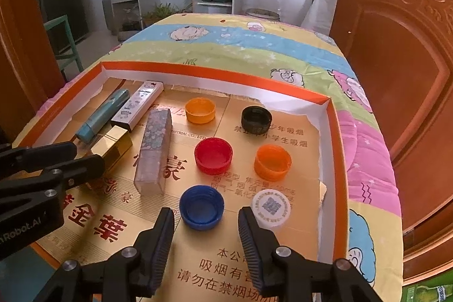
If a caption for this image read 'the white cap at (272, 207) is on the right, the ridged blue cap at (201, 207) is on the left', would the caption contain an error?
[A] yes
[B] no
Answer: B
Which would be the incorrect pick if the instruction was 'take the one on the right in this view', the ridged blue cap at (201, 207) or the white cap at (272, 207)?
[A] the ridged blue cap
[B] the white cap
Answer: A
